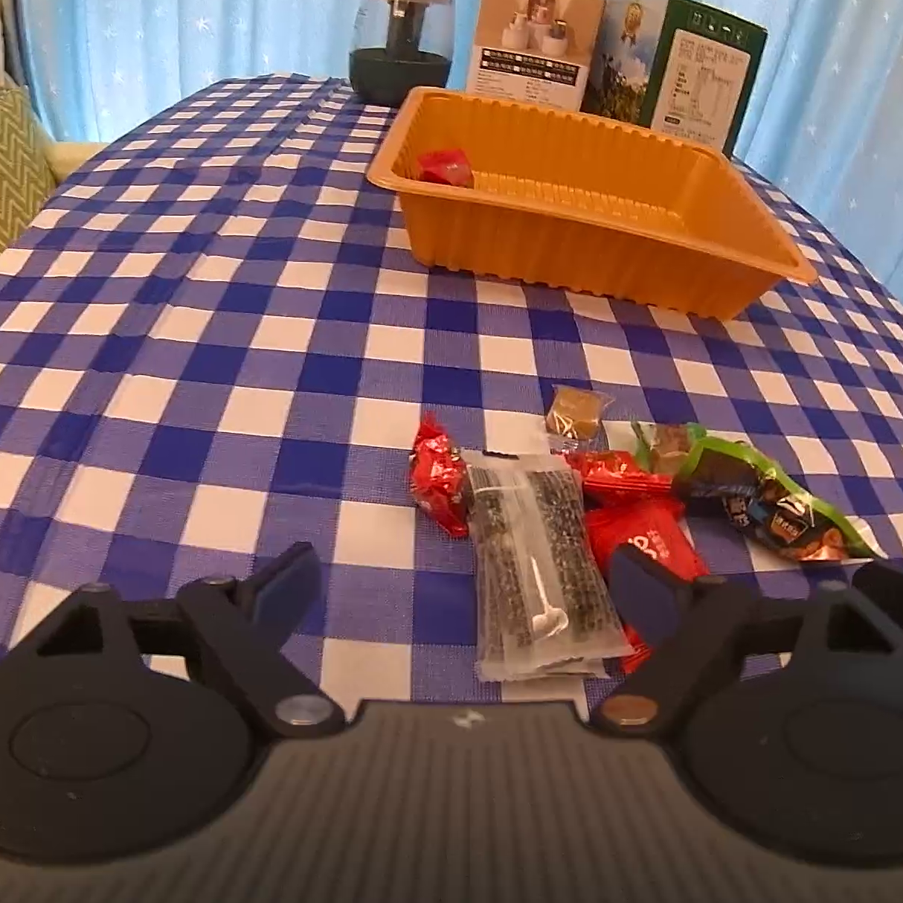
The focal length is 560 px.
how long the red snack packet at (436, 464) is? around 3.9cm
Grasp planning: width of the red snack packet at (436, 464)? Just about 2.0cm.
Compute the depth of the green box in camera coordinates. Maybe 45.4cm.
